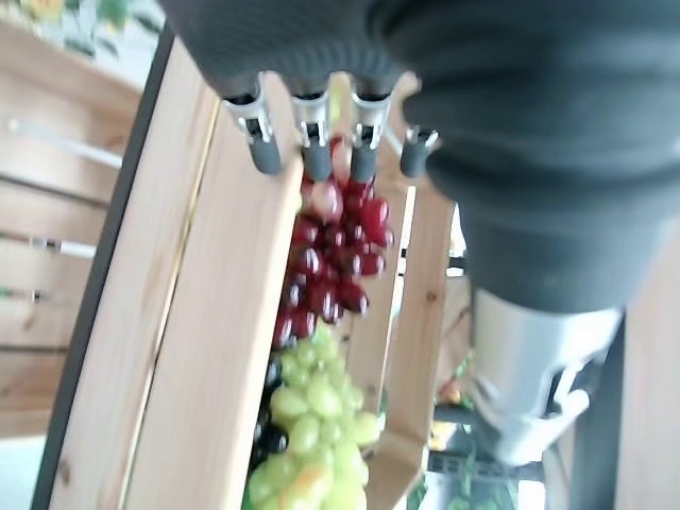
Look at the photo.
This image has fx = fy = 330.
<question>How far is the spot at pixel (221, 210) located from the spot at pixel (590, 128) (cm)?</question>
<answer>14.6</answer>
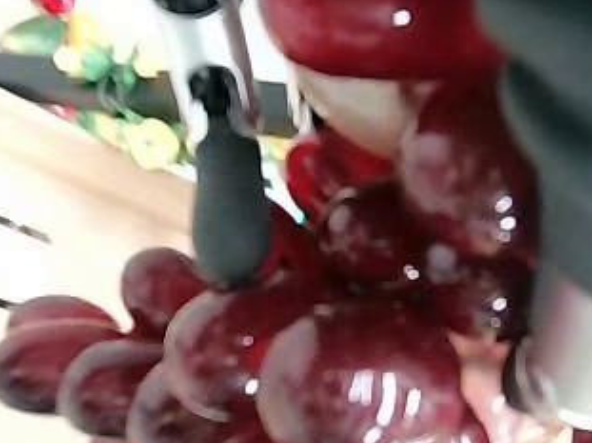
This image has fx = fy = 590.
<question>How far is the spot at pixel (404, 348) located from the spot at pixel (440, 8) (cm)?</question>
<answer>3.9</answer>
